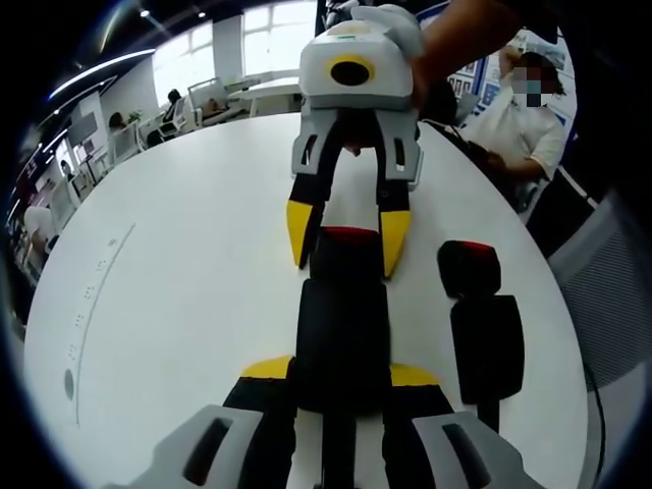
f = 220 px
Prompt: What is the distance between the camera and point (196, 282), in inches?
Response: The depth is 6.0 inches.

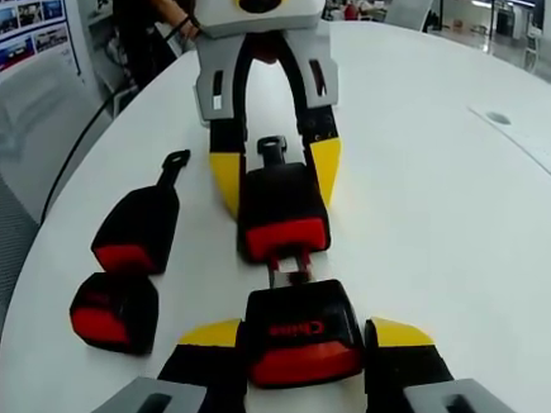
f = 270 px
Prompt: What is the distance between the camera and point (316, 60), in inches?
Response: The depth is 6.2 inches.

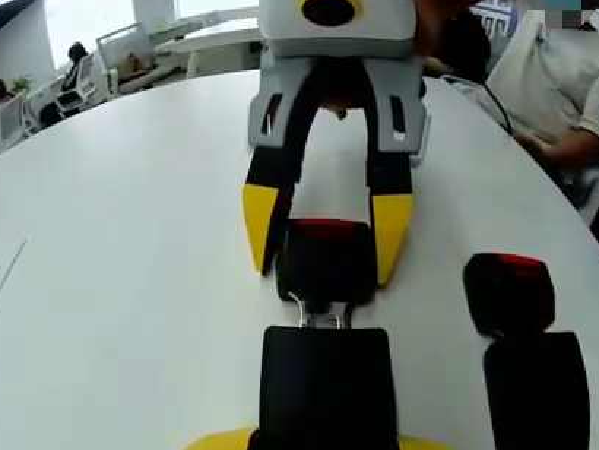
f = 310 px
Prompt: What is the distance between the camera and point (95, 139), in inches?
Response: The depth is 15.1 inches.

